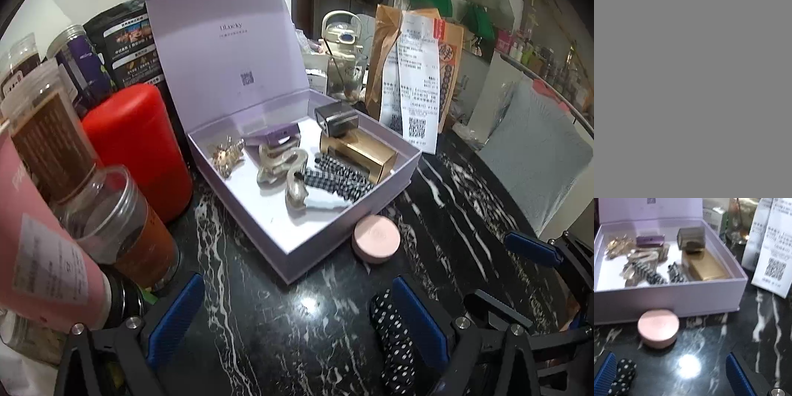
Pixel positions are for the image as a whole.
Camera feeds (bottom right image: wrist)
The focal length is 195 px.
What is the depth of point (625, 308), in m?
0.24
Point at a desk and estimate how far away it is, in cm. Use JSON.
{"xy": [786, 355], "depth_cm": 22.7}
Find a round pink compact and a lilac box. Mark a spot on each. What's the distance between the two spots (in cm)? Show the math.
Round pink compact: pixel (658, 327), depth: about 23.1 cm
Lilac box: pixel (663, 300), depth: about 24.6 cm
Difference in the image plane: about 3.3 cm
Depth difference = 24.6 - 23.1 = 1.5 cm
Total distance = sqrt(difference in the image plane^2 + depth difference^2) = sqrt(3.3^2 + 1.5^2) = 3.6 cm
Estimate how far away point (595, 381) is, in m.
0.09
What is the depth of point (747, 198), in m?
0.44
